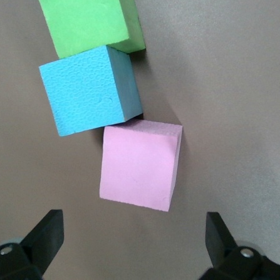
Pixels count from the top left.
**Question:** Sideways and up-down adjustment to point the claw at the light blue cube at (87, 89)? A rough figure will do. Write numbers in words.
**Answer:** Two inches left, four inches up

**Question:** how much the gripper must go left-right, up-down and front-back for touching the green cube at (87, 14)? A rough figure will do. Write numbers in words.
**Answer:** One inch left, six inches up, one inch forward

